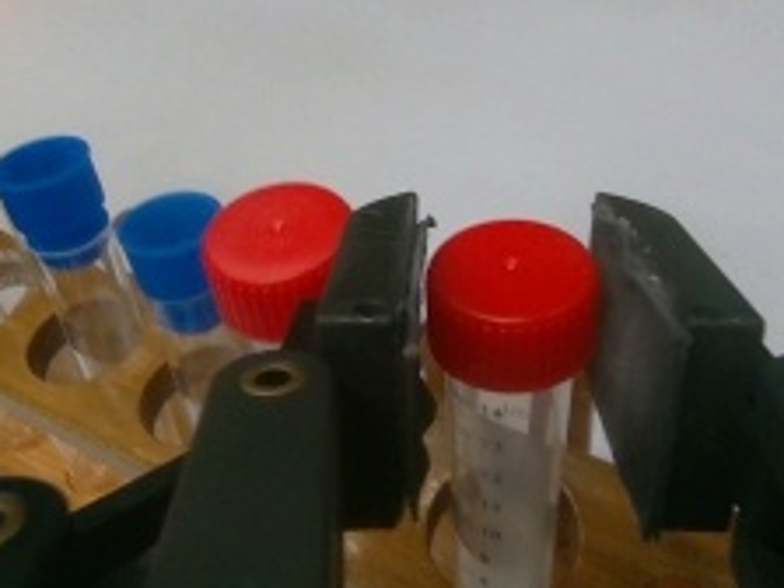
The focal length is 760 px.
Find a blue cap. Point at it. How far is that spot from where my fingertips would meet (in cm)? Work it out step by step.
Where the fingertips would meet: pixel (489, 264), depth ≈ 11.2 cm
Blue cap: pixel (40, 176), depth ≈ 13.0 cm
Forward = object depth - fingertip depth = 13.0 - 11.2 = 1.8 cm
Right of the fingertips ≈ -7.6 cm
Down from the fingertips ≈ -1.4 cm
Straight-line distance = √(forward² + right² + down²) = √(1.8² + (-7.6)² + (-1.4)²) = 7.9 cm
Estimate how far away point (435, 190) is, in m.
0.306
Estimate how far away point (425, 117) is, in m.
0.345
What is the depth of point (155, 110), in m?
0.368
